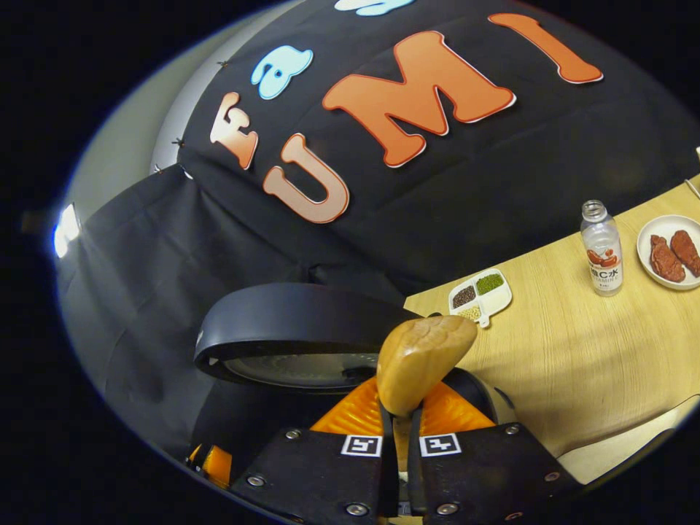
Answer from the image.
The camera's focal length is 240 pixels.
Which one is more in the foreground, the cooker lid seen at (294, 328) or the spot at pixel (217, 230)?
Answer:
the cooker lid seen at (294, 328)
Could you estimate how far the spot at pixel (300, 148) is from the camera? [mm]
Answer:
606 mm
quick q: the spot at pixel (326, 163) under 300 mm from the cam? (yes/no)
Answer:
no
